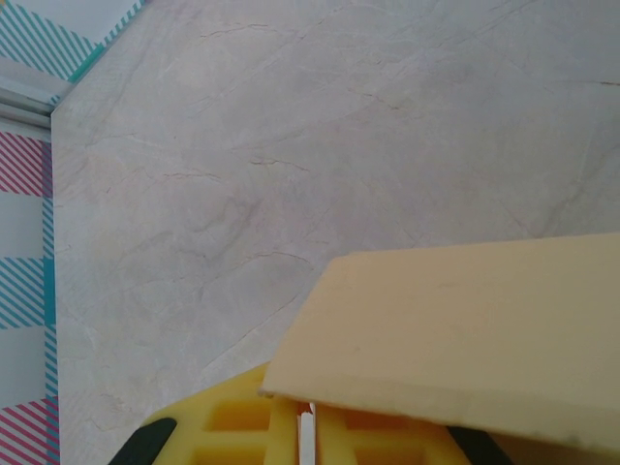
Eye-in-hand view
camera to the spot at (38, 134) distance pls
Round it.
approx. 21 inches
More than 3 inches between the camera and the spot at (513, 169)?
yep
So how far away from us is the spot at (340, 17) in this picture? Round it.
approx. 9 inches
